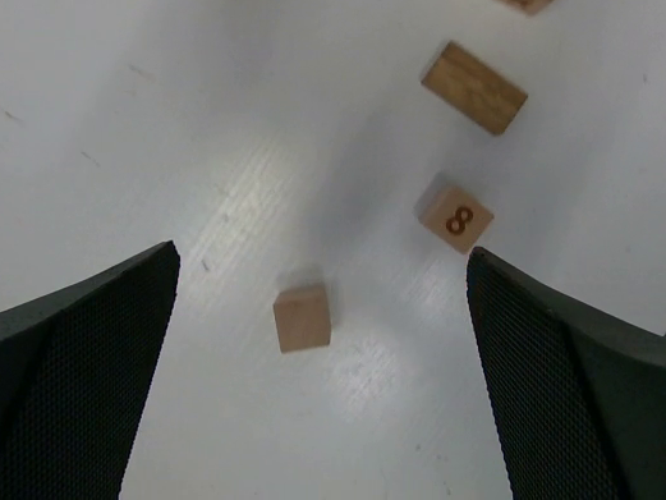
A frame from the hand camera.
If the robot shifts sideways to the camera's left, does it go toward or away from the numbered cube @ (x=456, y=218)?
Away from
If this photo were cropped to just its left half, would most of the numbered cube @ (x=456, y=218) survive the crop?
No
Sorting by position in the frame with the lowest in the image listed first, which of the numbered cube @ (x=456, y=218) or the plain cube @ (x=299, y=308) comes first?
The plain cube
